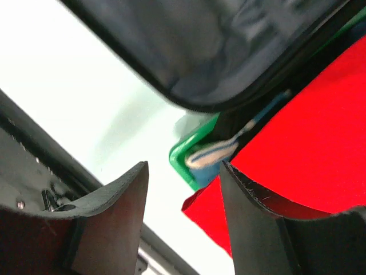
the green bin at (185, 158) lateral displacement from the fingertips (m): right by 0.002
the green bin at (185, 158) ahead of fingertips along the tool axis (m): 0.075
